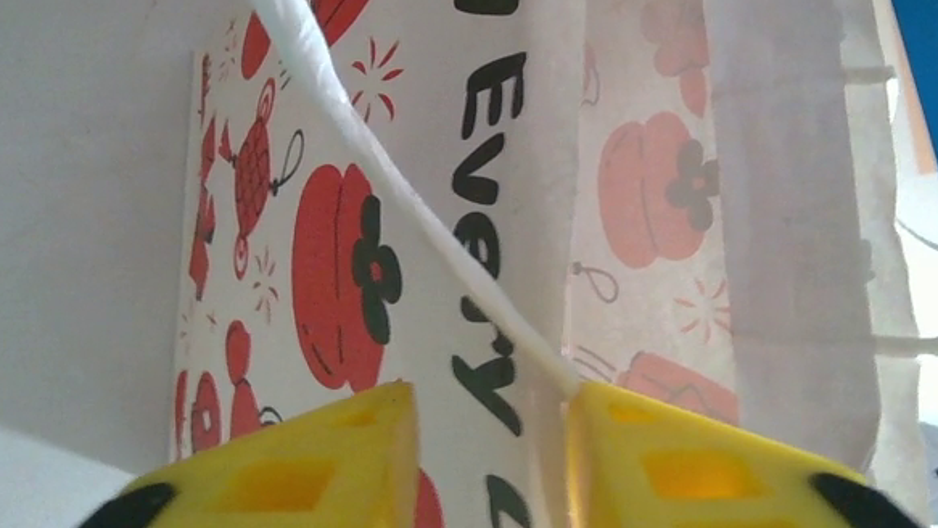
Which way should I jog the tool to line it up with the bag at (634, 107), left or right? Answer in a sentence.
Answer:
The lateral correction needed for the bag at (634, 107) is to the right.
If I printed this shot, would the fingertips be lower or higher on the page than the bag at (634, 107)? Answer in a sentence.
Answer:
The fingertips are lower in the shot.
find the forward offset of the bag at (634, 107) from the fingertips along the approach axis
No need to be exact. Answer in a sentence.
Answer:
The axial distance from the jaws to the bag at (634, 107) is 170 mm.
